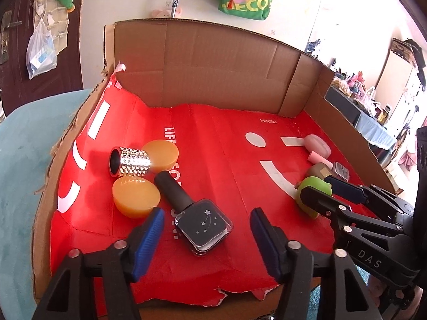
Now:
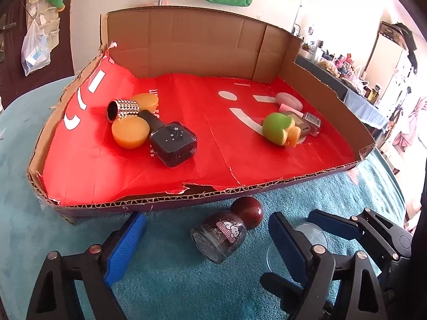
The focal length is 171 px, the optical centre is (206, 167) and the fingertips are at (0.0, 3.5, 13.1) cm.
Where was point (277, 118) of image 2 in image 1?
[317, 185]
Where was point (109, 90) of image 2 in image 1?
[114, 127]
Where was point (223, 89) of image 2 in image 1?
[249, 129]
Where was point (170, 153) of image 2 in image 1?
[203, 251]
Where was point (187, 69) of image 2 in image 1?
[207, 100]
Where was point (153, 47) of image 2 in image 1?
[169, 70]
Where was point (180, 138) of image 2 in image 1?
[214, 229]
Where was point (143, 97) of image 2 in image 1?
[160, 149]
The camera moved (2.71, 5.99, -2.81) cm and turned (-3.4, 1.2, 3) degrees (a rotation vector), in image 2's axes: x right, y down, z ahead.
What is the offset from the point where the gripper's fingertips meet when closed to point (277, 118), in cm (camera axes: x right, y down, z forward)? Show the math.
Match in image 1: (317, 185)
Lens distortion: too large to triangulate
Depth ≈ 17.9 cm
Right of the camera ≈ 8.2 cm
Down from the camera ≈ -5.7 cm
From the fingertips = (right, down, depth) - fingertips = (8.2, -5.7, 17.9) - (0.0, 3.5, 13.1) = (8.2, -9.2, 4.8) cm
Between the fingers? no
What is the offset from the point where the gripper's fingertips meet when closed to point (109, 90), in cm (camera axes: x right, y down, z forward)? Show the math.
Match in image 1: (114, 127)
Lens distortion: too large to triangulate
Depth ≈ 17.9 cm
Right of the camera ≈ -12.6 cm
Down from the camera ≈ -10.1 cm
From the fingertips = (right, down, depth) - fingertips = (-12.6, -10.1, 17.9) - (0.0, 3.5, 13.1) = (-12.6, -13.6, 4.8) cm
Between the fingers? no
